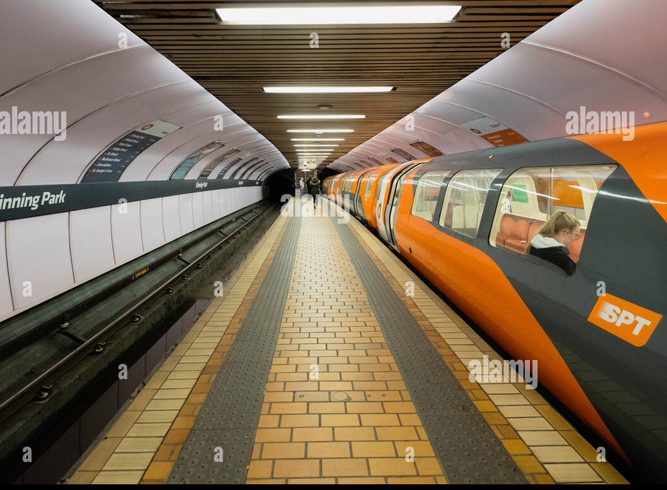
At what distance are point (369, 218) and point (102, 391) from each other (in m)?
9.63

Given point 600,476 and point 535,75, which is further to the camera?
point 535,75

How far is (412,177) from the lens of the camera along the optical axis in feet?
26.3

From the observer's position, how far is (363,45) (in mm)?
4154

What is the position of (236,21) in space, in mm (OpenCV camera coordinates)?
(-931, -2125, 3473)

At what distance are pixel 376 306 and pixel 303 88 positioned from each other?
3.62 m

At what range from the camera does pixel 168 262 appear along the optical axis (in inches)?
431

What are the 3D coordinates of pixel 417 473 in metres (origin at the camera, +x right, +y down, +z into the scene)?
(0.52, 1.44, 2.43)

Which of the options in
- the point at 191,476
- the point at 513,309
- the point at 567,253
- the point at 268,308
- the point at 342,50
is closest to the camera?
the point at 191,476

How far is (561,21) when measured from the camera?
14.9 feet

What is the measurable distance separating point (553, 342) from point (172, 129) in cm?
792

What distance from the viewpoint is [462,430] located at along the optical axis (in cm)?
280

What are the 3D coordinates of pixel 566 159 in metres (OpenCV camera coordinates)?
(1.79, -0.66, 2.97)

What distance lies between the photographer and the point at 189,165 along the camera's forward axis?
1195cm

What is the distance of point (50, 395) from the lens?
434cm

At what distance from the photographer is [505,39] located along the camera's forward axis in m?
4.15

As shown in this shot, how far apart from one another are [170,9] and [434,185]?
4.66m

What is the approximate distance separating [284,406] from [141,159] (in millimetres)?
7671

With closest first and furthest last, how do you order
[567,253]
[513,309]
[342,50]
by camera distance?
1. [567,253]
2. [513,309]
3. [342,50]

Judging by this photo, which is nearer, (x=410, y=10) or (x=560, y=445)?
(x=560, y=445)

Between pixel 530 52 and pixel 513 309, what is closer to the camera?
pixel 513 309

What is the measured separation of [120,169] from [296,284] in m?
4.96

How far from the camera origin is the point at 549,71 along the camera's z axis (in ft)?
18.8
